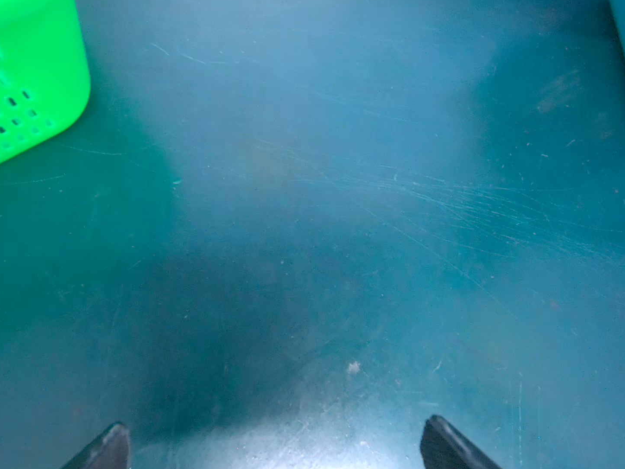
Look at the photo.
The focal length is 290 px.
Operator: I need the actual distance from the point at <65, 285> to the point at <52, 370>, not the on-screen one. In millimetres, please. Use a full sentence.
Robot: Measured point to point, the point at <65, 285> and the point at <52, 370> are 39 mm apart.
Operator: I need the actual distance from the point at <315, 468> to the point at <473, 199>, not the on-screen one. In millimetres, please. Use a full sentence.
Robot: Measured point to point, the point at <315, 468> and the point at <473, 199> are 202 mm apart.
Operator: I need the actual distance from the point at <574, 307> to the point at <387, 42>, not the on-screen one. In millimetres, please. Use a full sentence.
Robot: Measured point to point, the point at <574, 307> and the point at <387, 42> are 237 mm apart.
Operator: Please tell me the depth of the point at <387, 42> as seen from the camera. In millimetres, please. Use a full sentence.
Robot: Along the camera's viewing axis, the point at <387, 42> is 256 mm out.
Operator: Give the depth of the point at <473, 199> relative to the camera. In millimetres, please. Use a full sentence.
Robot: From where the picture was taken, the point at <473, 199> is about 236 mm away.
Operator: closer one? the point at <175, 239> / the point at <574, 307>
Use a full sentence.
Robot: Between the point at <175, 239> and the point at <574, 307>, the one more in the foreground is the point at <175, 239>.
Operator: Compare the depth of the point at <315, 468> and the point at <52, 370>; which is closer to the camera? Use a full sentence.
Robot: Looking at the point at <315, 468> and the point at <52, 370>, what sits nearer the lens is the point at <52, 370>.
